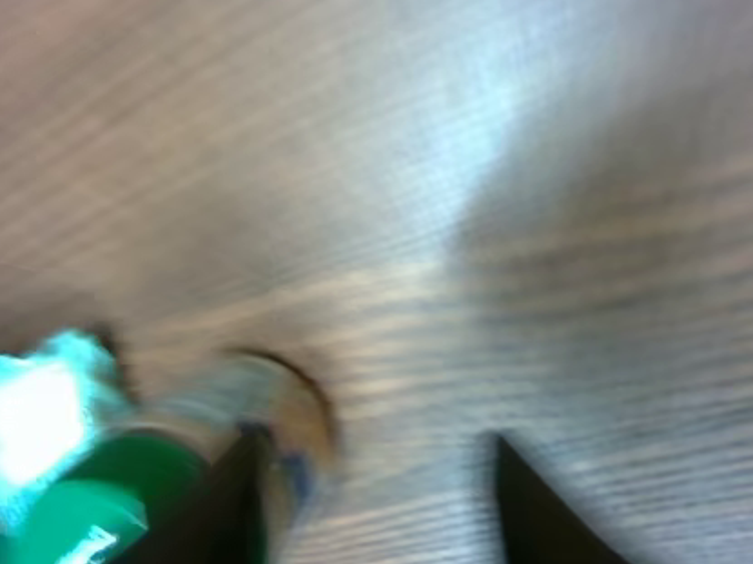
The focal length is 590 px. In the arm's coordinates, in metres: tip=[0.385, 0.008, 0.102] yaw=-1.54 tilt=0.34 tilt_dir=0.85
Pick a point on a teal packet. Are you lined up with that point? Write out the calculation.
Teal packet: at (28, 407)
Going straight down, the gripper lands at: (460, 286)
Error right in the picture ≈ -0.157 m
Error up in the picture ≈ -0.053 m
Picture right, in the arm's axes = (cos(yaw), sin(yaw)) = (cos(-1.54), sin(-1.54)) = (0.031, -1.000)
Picture up, in the arm's axes = (-sin(yaw), cos(yaw)) = (1.000, 0.031)
Move = error right × picture right + error up × picture up = -0.157 × (0.031, -1.000) + (-0.053) × (1.000, 0.031) = (-0.058, 0.155) m
Target = tip + move = (0.385, 0.008) + (-0.058, 0.155) = (0.327, 0.163) m
Length of the move = √((-0.058)² + 0.155²) = 0.165 m
Lined up (within 0.02 m)? 0.165 ≥ 0.02, so no
